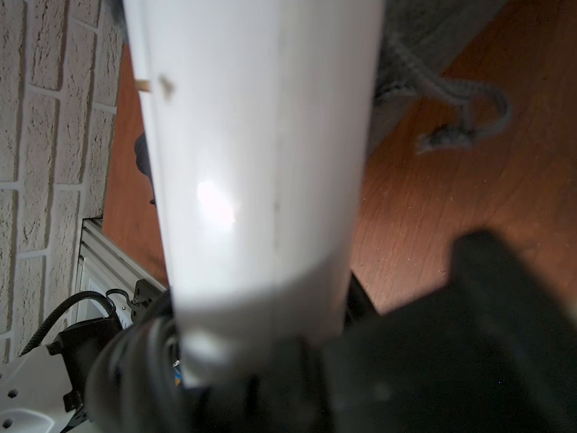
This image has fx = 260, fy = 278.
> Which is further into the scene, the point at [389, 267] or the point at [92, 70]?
the point at [92, 70]
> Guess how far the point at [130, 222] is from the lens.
39.5 cm
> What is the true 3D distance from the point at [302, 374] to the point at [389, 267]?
17.4 cm
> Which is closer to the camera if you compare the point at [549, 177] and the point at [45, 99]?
the point at [549, 177]
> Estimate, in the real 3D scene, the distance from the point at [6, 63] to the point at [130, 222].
28.7 cm
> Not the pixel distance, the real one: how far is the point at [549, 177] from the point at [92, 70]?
62.9 cm
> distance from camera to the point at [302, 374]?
6.8 cm
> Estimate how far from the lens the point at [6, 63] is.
35.9 cm
